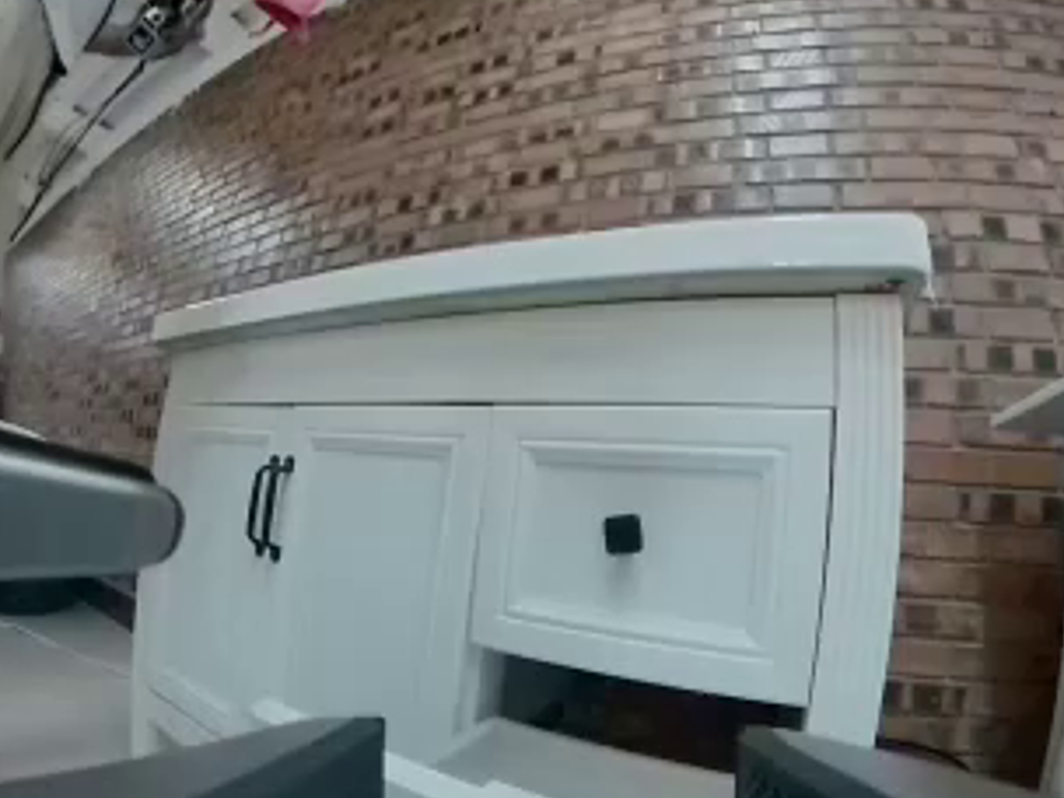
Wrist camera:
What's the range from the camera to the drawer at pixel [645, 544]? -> It's about 411mm away.
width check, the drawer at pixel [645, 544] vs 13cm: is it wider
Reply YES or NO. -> YES
